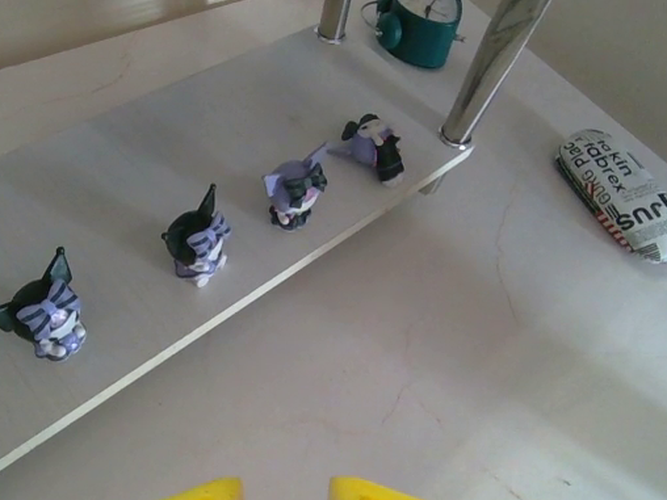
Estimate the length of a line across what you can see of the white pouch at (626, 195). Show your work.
Actual span ≈ 6.6 cm
Endpoints: (598, 221), (650, 174)
Span in pixels = √((650 − 598)² + (221 − 174)²) = 70 px
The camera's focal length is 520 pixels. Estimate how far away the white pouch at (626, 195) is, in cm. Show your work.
Distance = focal length × actual span ÷ span in pixels = 520 × 6.6 ÷ 70 = 49.0 cm
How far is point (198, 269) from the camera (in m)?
0.337
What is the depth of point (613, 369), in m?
0.440
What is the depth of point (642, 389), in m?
0.435
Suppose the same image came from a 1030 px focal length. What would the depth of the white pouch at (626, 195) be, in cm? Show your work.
Distance = focal length × actual span ÷ span in pixels = 1030 × 6.6 ÷ 70 = 97.1 cm
